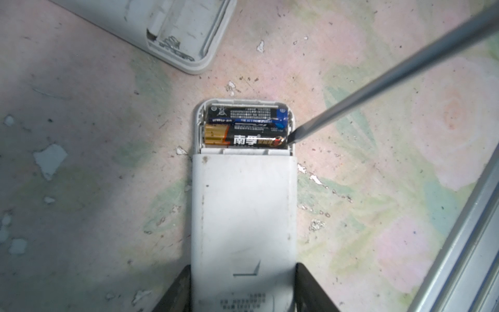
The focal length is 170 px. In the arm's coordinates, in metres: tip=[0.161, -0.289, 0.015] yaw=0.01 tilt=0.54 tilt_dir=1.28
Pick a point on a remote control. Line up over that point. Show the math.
Remote control: at (243, 216)
Spot straight below the gripper: (241, 272)
Offset right in the image ≈ -0.002 m
Offset up in the image ≈ 0.030 m
Image right, in the arm's axes = (cos(yaw), sin(yaw)) = (cos(0.01), sin(0.01)) = (1.000, 0.010)
Image up, in the arm's axes = (-sin(yaw), cos(yaw)) = (-0.010, 1.000)
Move = offset right × image right + offset up × image up = -0.002 × (1.000, 0.010) + 0.030 × (-0.010, 1.000) = (-0.002, 0.030) m
Target = tip + move = (0.161, -0.289) + (-0.002, 0.030) = (0.159, -0.259) m
Distance to move = √((-0.002)² + 0.030²) = 0.030 m
Lined up to begin with (within 0.02 m)? 0.030 ≥ 0.02, so no
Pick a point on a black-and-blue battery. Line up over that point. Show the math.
Black-and-blue battery: at (243, 116)
Spot straight below the gripper: (241, 272)
Offset right in the image ≈ 0.000 m
Offset up in the image ≈ 0.077 m
Image right, in the arm's axes = (cos(yaw), sin(yaw)) = (cos(0.01), sin(0.01)) = (1.000, 0.010)
Image up, in the arm's axes = (-sin(yaw), cos(yaw)) = (-0.010, 1.000)
Move = offset right × image right + offset up × image up = 0.000 × (1.000, 0.010) + 0.077 × (-0.010, 1.000) = (-0.001, 0.077) m
Target = tip + move = (0.161, -0.289) + (-0.001, 0.077) = (0.160, -0.212) m
Distance to move = √((-0.001)² + 0.077²) = 0.077 m
Lined up to begin with (within 0.02 m)? 0.077 ≥ 0.02, so no
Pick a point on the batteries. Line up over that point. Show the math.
Batteries: at (244, 139)
Spot straight below the gripper: (241, 272)
Offset right in the image ≈ 0.001 m
Offset up in the image ≈ 0.065 m
Image right, in the arm's axes = (cos(yaw), sin(yaw)) = (cos(0.01), sin(0.01)) = (1.000, 0.010)
Image up, in the arm's axes = (-sin(yaw), cos(yaw)) = (-0.010, 1.000)
Move = offset right × image right + offset up × image up = 0.001 × (1.000, 0.010) + 0.065 × (-0.010, 1.000) = (0.000, 0.065) m
Target = tip + move = (0.161, -0.289) + (0.000, 0.065) = (0.161, -0.224) m
Distance to move = √(0.000² + 0.065²) = 0.065 m
Lined up to begin with (within 0.02 m)? 0.065 ≥ 0.02, so no
